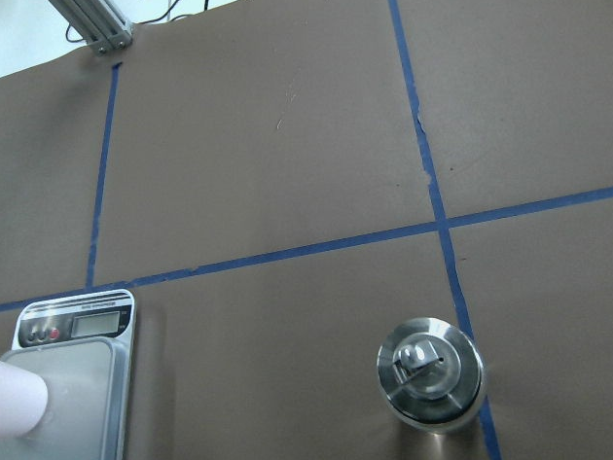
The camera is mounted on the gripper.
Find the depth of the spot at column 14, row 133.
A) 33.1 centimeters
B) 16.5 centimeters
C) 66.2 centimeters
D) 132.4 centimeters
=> C
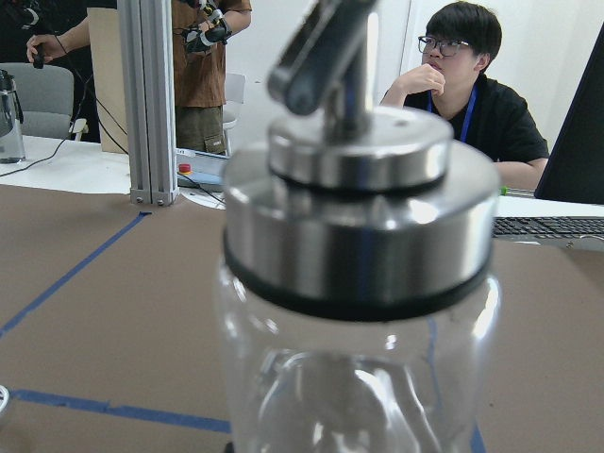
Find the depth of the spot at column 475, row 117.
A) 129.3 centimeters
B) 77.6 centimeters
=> A
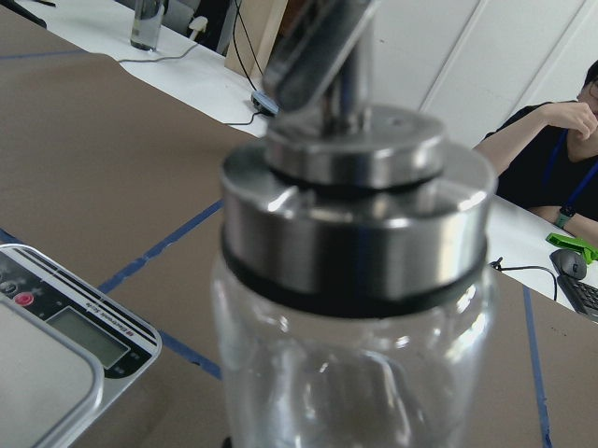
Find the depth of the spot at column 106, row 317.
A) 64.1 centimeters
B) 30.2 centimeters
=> B
